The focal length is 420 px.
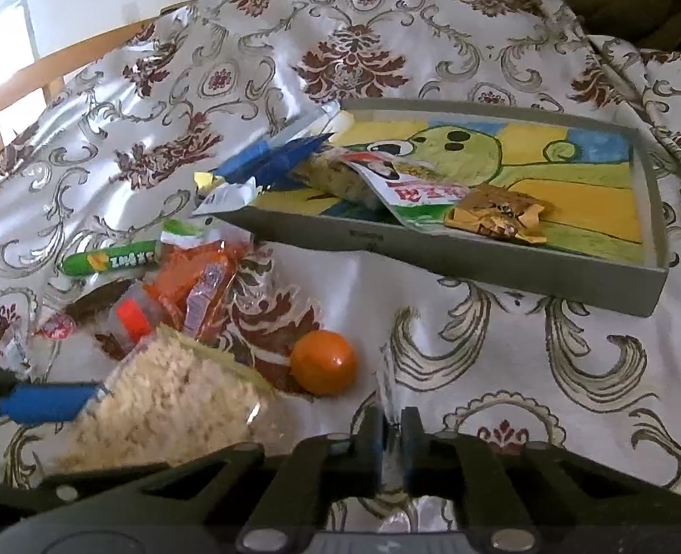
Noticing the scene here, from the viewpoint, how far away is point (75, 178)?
0.391 metres

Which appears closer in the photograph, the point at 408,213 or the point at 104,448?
the point at 104,448

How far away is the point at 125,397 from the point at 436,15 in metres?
0.646

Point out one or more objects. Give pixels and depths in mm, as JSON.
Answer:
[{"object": "orange candy ball", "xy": [322, 362], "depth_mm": 211}, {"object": "patterned cloth", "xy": [555, 364], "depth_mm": 191}, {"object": "grey tray", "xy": [498, 261], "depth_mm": 224}]

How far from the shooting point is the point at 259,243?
0.303 m

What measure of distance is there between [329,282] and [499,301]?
0.339 feet

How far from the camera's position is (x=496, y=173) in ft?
1.153

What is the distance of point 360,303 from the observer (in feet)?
0.814

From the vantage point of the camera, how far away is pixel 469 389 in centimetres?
19.8

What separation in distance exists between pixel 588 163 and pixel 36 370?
47.8 cm

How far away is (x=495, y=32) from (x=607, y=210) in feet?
1.304

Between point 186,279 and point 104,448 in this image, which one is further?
point 186,279

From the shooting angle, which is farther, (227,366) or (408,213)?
(408,213)

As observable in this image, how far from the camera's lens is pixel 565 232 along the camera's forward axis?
27.0 cm

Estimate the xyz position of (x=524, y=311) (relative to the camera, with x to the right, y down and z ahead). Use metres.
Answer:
(0.098, 0.018, 0.210)

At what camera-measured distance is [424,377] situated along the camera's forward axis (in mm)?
208

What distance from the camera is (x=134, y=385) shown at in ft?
0.577

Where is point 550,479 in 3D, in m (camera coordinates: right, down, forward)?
(0.038, 0.037, 0.064)
